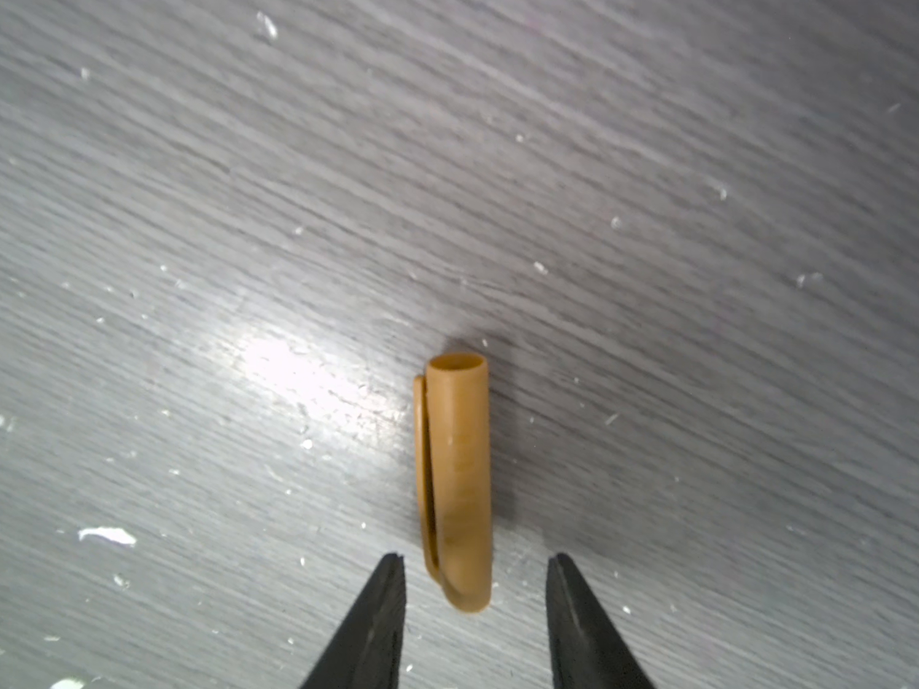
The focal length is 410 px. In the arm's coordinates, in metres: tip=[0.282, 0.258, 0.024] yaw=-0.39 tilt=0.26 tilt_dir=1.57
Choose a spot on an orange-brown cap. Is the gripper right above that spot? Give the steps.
Orange-brown cap: at (461, 463)
Spot straight below the gripper: (473, 572)
Offset right in the image ≈ -0.002 m
Offset up in the image ≈ 0.027 m
Image right, in the arm's axes = (cos(yaw), sin(yaw)) = (cos(-0.39), sin(-0.39)) = (0.925, -0.380)
Image up, in the arm's axes = (-sin(yaw), cos(yaw)) = (0.380, 0.925)
Move = offset right × image right + offset up × image up = -0.002 × (0.925, -0.380) + 0.027 × (0.380, 0.925) = (0.008, 0.026) m
New position = tip + move = (0.282, 0.258) + (0.008, 0.026) = (0.290, 0.284) m
Length of the move = √(0.008² + 0.026²) = 0.027 m
Lined up (within 0.02 m)? 0.027 ≥ 0.02, so no
